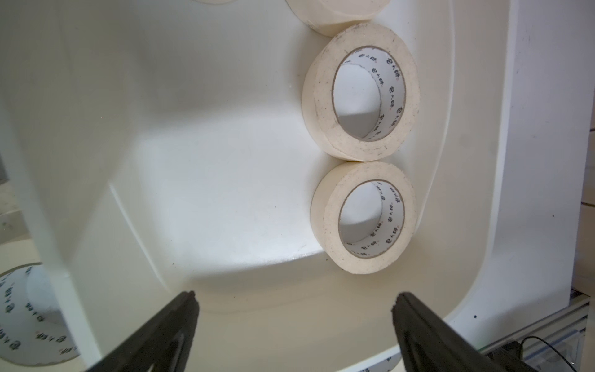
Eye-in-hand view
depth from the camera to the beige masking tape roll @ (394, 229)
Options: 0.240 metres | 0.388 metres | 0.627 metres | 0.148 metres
0.240 metres
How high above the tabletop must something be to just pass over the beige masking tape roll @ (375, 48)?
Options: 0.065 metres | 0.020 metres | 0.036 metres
0.036 metres
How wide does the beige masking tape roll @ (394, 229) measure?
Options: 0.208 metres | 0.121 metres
0.121 metres
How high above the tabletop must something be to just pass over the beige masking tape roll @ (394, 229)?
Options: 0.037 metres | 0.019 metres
0.037 metres
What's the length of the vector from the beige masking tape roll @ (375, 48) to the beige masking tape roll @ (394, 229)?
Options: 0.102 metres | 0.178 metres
0.178 metres
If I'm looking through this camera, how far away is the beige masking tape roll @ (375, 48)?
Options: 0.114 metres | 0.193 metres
0.193 metres
